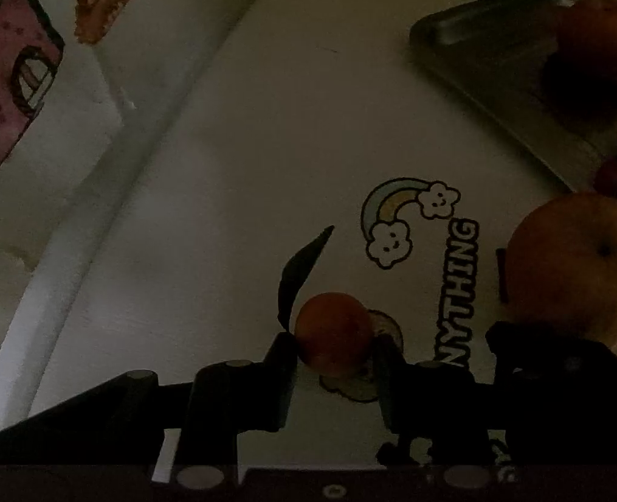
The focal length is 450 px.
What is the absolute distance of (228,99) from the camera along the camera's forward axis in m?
0.257

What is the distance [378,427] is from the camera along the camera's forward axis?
0.162 m

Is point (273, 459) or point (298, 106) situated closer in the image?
point (273, 459)

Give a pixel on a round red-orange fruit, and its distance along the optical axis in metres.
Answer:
(605, 40), 0.218 metres

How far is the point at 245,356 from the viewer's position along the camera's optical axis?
0.179 metres

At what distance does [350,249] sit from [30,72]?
6.12 inches

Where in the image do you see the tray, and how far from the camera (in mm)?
(458,25), 272 mm

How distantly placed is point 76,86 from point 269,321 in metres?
0.131

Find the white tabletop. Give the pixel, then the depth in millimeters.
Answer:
[269, 122], 245 millimeters

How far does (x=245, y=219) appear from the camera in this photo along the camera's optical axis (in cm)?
21.3

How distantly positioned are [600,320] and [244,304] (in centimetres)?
14.0

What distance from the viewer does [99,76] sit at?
18.1cm

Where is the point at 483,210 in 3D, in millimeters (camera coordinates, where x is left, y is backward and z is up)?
(-84, -207, 19)

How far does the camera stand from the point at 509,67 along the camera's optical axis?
0.260 metres

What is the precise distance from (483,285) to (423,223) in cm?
4.0

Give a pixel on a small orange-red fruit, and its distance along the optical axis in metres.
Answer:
(334, 332), 0.149 metres

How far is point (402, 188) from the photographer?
0.709 ft

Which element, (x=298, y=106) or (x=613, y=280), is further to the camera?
(x=298, y=106)

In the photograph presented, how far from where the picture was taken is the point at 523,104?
0.795 ft

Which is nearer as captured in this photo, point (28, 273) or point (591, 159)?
point (28, 273)

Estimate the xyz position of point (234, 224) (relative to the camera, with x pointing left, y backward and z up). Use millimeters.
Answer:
(35, -212, 12)
